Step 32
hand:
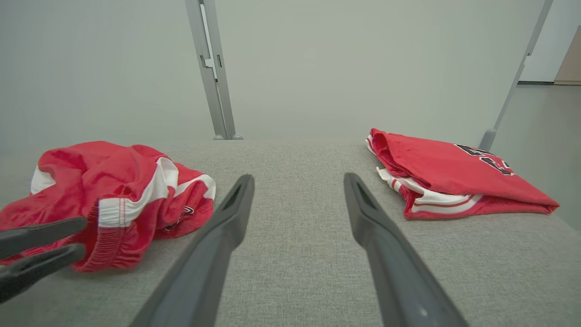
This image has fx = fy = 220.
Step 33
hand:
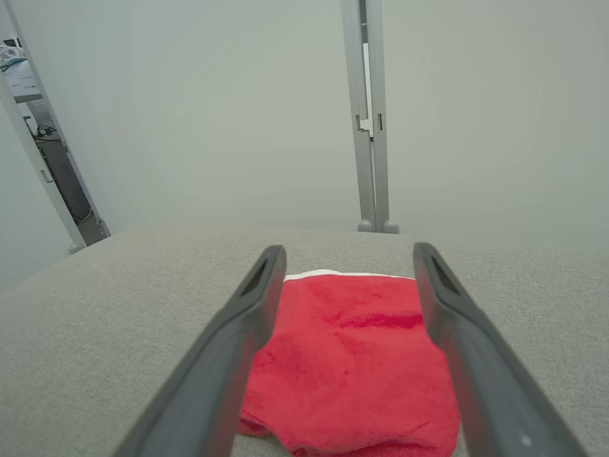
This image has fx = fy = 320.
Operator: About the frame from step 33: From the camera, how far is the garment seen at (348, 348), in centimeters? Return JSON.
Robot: {"result_cm": 23.5}
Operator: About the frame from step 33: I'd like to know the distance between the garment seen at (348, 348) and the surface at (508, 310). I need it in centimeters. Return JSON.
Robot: {"result_cm": 16.6}
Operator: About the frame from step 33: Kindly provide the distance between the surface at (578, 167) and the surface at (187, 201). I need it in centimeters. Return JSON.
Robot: {"result_cm": 103.8}
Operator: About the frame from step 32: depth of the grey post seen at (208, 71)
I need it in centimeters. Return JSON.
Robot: {"result_cm": 70.5}
